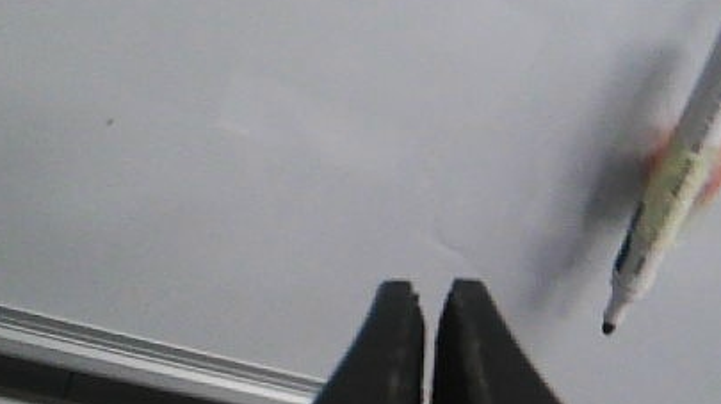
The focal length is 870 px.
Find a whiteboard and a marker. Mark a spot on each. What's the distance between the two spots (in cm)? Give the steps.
Whiteboard: at (275, 9), depth ~ 26.0 cm
Marker: at (677, 182), depth ~ 28.7 cm
Gap across the image ~ 13.7 cm
Depth gap = 28.7 - 26.0 = 2.7 cm
Total distance = sqrt(gap across the image**2 + depth gap**2) = sqrt(13.7**2 + 2.7**2) = 14.0 cm
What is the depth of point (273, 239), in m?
0.301
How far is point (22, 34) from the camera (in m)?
0.257
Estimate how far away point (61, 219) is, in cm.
28.9
